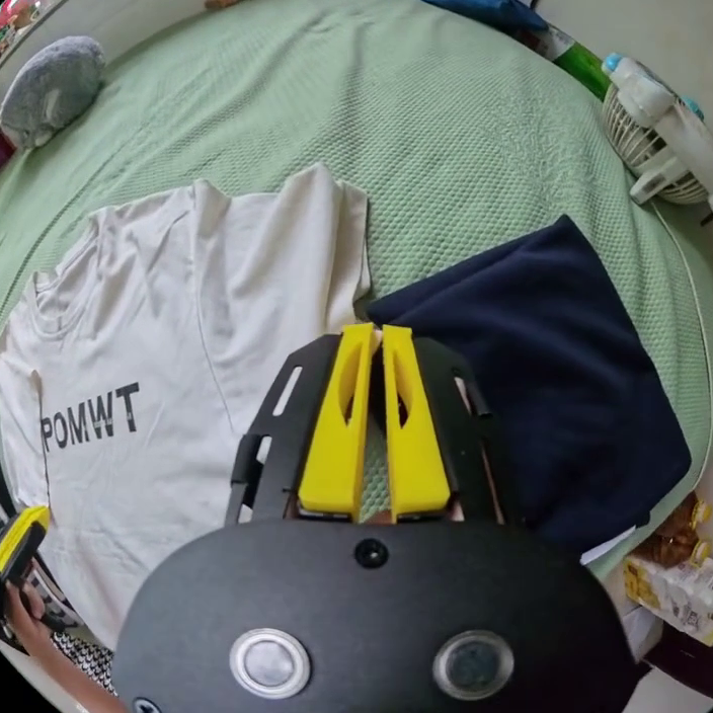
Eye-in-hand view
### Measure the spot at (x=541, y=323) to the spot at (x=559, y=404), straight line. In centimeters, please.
about 5.6 cm

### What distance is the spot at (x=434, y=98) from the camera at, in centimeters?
about 24.1 cm

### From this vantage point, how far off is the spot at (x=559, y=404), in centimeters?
about 15.4 cm

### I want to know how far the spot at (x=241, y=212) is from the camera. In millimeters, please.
about 223 mm

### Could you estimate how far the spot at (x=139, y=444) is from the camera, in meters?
about 0.203 m

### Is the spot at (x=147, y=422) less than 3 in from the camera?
nope

